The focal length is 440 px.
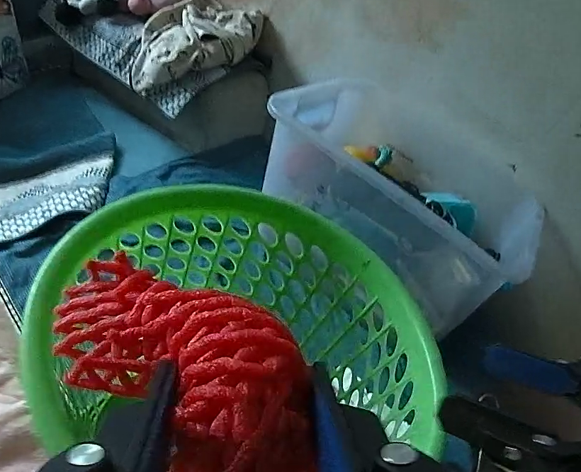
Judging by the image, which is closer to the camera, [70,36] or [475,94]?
[475,94]

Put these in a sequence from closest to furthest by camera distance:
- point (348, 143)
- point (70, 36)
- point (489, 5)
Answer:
point (489, 5) → point (348, 143) → point (70, 36)

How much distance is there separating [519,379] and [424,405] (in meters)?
0.073

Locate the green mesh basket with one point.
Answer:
(411, 335)

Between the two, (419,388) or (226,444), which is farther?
(419,388)

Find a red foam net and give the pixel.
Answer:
(198, 349)

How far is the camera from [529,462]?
127mm

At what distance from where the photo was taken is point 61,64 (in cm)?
105.1

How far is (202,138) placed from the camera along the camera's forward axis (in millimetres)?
894

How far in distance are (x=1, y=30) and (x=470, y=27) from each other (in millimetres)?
1054

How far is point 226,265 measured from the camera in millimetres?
368

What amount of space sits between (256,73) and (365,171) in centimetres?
49.3

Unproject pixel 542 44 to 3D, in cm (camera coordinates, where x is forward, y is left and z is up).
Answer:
(61.0, -44.2, 33.3)

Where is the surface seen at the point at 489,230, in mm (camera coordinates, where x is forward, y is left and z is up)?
(795, -393, 16)

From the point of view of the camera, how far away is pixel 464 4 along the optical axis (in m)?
0.663

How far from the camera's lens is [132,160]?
834 mm

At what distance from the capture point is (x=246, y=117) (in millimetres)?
945

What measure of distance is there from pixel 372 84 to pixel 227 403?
0.843 metres

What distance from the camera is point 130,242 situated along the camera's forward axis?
0.297 metres
